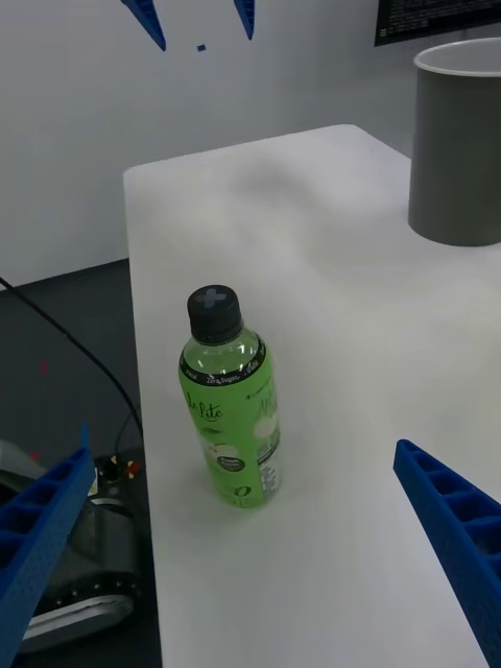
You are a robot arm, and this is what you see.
[INFO] closer to viewer the surface at (126, 313) vs the surface at (351, 564): surface at (351, 564)
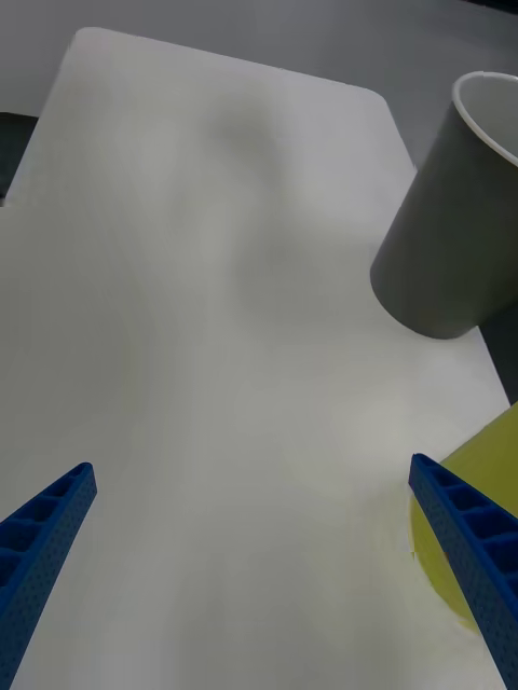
[INFO] closer to viewer the surface at (324, 488) vs the surface at (24, 216): surface at (324, 488)
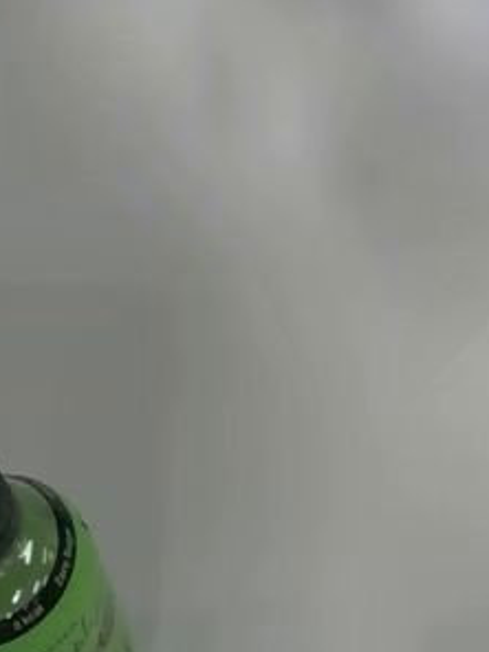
[INFO] closer to viewer the surface at (139, 388) vs the surface at (395, 128): surface at (139, 388)
